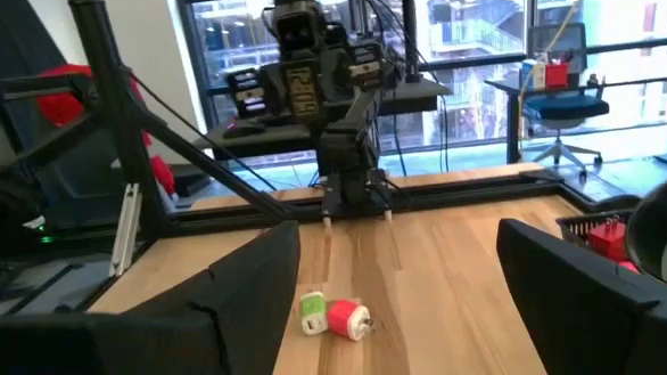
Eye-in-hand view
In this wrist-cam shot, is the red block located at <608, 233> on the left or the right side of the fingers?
right

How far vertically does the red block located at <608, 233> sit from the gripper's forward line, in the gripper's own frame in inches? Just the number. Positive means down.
6.3

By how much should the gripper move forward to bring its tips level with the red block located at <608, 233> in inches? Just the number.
10.7

